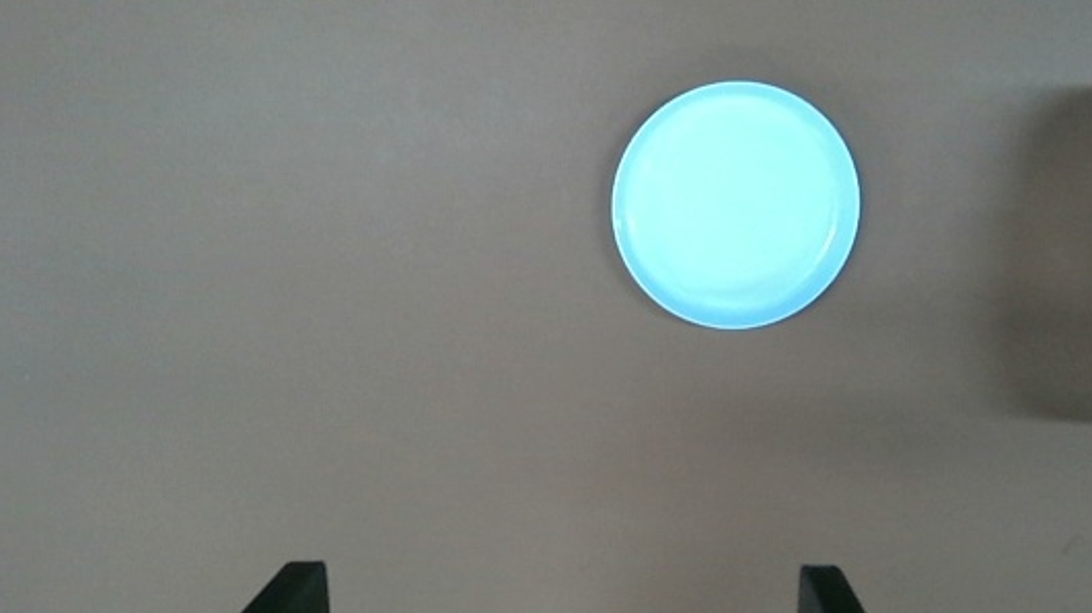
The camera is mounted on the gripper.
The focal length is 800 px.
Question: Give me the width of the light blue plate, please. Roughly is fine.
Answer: 184 mm

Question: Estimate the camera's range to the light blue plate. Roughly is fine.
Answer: 613 mm

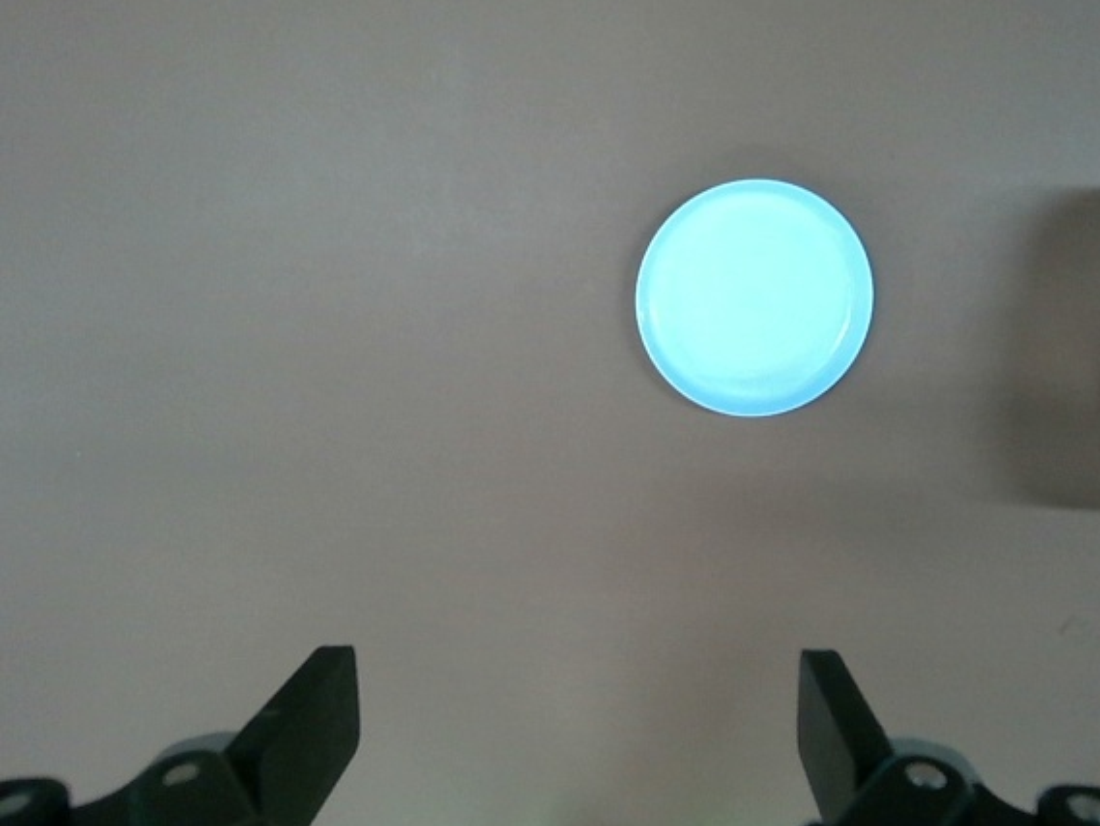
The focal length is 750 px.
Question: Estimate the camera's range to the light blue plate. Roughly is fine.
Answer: 601 mm

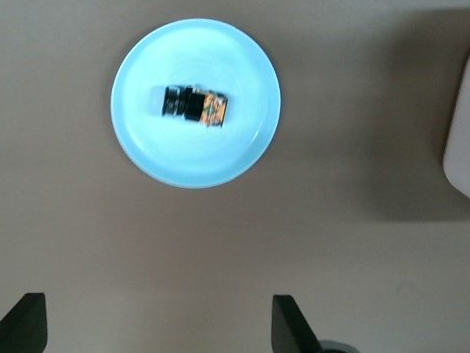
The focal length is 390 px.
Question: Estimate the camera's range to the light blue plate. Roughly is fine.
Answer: 416 mm

